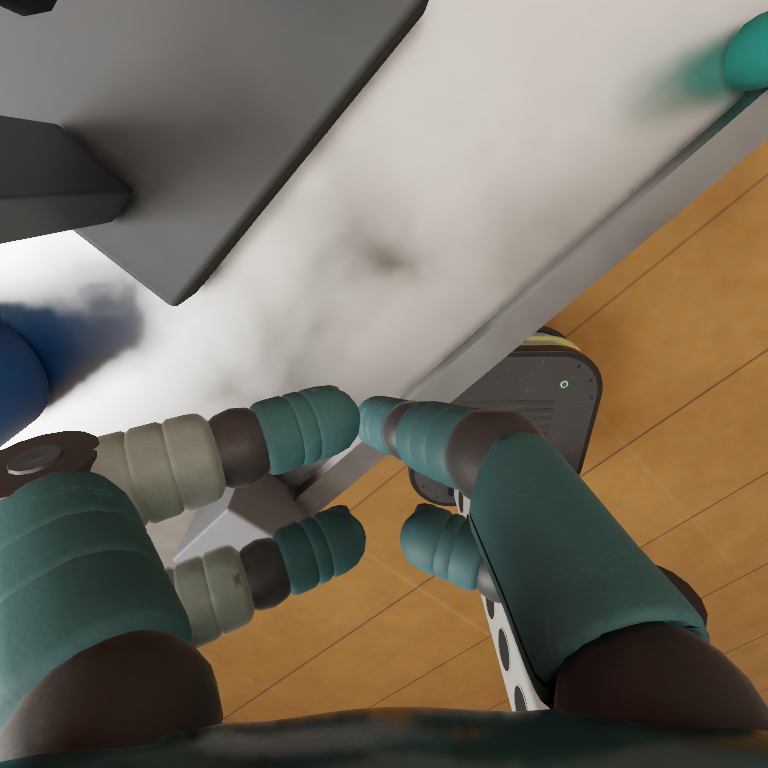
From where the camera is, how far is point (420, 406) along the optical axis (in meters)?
0.10

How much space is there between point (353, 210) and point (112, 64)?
0.11m

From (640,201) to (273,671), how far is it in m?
2.16

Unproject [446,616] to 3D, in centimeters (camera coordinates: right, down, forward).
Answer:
(25.0, 93.2, 167.2)

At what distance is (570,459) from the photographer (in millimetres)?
1025

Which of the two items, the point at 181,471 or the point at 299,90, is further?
the point at 299,90

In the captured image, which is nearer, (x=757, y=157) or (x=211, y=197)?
(x=211, y=197)

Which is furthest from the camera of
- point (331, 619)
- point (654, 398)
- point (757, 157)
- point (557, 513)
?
point (331, 619)

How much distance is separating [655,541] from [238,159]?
183.2 cm

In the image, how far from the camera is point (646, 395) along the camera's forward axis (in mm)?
1238

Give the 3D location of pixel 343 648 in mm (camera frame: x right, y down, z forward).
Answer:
(-169, 1104, 1742)

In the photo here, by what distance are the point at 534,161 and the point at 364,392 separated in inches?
6.27

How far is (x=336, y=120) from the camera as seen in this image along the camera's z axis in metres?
0.20

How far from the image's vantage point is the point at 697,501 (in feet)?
4.72

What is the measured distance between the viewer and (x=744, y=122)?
198 mm

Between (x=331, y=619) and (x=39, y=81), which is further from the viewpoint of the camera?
(x=331, y=619)

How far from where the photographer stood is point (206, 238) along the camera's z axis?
196 mm

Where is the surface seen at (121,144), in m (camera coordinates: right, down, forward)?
(-0.112, -0.102, 0.177)

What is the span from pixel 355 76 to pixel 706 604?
2.27 m

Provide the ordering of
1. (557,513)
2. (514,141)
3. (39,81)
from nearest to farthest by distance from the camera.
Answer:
(557,513) → (39,81) → (514,141)

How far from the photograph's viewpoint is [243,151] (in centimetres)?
18.0

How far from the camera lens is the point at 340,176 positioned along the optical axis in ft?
0.70

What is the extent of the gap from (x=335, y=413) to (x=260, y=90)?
0.16m
